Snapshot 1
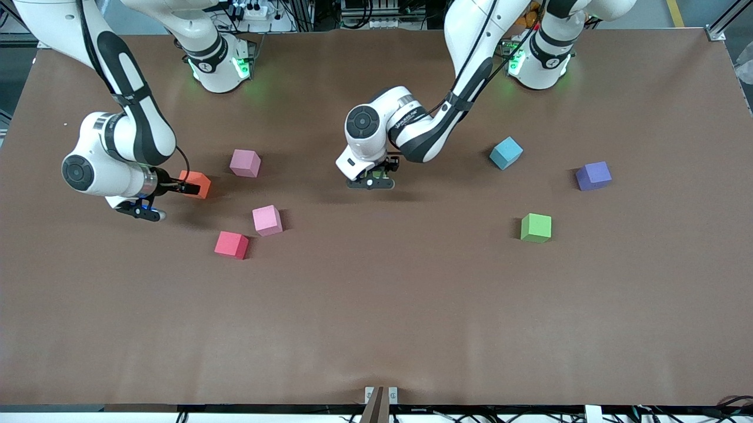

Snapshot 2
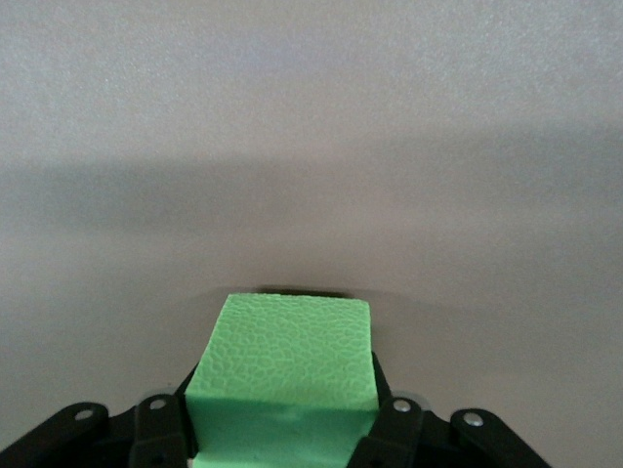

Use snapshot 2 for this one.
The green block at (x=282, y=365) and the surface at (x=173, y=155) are 0.097 meters apart.
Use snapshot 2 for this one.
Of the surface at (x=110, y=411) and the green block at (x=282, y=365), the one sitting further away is the surface at (x=110, y=411).
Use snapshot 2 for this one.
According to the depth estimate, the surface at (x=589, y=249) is 0.160 meters from the camera.
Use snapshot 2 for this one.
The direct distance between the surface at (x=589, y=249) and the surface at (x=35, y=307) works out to 0.257 meters.
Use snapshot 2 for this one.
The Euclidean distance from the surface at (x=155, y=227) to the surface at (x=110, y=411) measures 0.111 meters.
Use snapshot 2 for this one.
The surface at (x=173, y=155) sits 0.159 meters from the camera.
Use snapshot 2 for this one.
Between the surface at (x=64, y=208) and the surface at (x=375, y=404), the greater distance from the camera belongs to the surface at (x=64, y=208).
